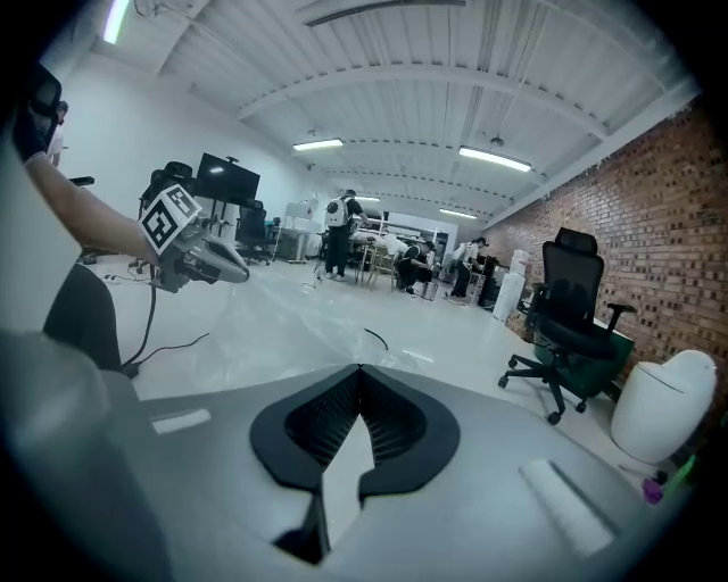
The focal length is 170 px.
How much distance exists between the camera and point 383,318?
1560mm

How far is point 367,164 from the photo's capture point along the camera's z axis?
4071mm

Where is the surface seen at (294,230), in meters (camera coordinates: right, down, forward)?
(-1.549, -1.201, 3.543)

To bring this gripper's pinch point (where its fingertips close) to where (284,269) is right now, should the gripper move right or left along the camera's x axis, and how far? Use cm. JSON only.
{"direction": "left", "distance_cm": 137.0}

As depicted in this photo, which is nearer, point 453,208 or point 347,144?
point 347,144

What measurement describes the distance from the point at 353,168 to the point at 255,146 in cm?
272.5

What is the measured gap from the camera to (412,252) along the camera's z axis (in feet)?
10.454

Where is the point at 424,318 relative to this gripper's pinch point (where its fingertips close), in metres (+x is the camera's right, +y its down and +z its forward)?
(0.668, 0.322, 1.690)

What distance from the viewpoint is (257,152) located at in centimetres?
289.0

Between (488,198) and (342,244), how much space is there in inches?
166.48

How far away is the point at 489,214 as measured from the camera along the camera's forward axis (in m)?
4.619

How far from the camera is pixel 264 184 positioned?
3.369 metres

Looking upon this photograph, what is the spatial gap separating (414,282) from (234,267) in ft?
10.398

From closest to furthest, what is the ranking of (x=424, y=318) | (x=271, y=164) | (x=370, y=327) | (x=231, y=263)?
1. (x=231, y=263)
2. (x=370, y=327)
3. (x=424, y=318)
4. (x=271, y=164)

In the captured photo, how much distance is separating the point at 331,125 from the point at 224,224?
2820 mm

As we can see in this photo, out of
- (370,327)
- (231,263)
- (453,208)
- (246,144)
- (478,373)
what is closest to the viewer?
(231,263)

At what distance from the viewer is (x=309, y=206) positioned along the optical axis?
4340 mm

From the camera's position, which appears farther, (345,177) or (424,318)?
(345,177)

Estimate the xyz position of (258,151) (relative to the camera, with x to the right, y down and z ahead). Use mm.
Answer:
(-2357, -2974, 2903)

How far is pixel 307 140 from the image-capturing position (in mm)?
3219

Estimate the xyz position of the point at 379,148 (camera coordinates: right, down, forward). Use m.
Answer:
(0.316, -2.860, 3.041)

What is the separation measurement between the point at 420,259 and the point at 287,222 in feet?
9.781

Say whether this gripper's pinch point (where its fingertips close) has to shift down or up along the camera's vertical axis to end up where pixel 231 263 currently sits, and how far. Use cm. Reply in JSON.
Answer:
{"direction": "up", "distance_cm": 9.0}

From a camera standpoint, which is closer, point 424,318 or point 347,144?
point 424,318

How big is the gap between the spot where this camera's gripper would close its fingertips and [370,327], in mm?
1223

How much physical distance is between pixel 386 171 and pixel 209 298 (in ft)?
16.086

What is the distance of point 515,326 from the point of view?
1.928m
